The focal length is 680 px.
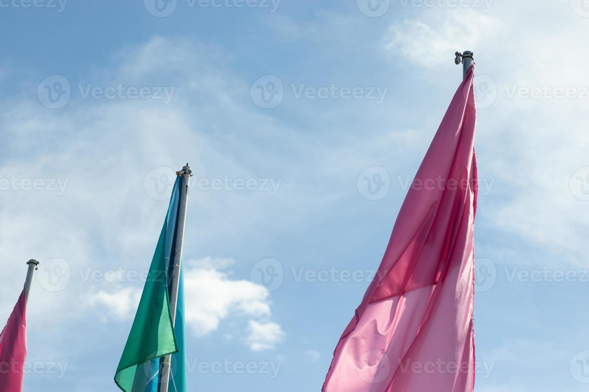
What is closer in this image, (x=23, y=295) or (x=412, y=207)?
(x=412, y=207)

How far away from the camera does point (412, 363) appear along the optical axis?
10359mm

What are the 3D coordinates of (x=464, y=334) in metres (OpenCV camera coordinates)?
(2.56, 2.09, 10.22)

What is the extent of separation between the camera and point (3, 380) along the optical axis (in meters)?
17.4

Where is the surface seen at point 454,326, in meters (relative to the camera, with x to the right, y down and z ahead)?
(2.41, 1.97, 10.23)

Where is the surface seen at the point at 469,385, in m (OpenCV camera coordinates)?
(2.53, 2.75, 9.83)

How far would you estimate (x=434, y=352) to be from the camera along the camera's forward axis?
33.4 ft

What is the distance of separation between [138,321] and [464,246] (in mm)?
7192

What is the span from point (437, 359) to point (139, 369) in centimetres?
678

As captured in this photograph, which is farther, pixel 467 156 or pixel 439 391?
pixel 467 156

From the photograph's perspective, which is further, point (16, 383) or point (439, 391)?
point (16, 383)

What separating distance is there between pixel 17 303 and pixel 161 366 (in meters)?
7.14

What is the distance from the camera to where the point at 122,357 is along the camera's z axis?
13.9 meters

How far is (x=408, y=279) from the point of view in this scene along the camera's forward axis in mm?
11188

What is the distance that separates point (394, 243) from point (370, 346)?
1837 mm

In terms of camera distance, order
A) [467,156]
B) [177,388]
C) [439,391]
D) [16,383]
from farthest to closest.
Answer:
[16,383]
[177,388]
[467,156]
[439,391]

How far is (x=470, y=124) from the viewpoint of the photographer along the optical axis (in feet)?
39.2

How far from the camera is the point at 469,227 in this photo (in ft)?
36.2

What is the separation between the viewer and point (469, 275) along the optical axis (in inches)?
423

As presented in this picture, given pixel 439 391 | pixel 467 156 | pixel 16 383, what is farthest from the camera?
pixel 16 383

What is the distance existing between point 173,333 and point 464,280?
241 inches

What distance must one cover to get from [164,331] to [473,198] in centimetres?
672

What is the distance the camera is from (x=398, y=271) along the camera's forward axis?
11.2 m
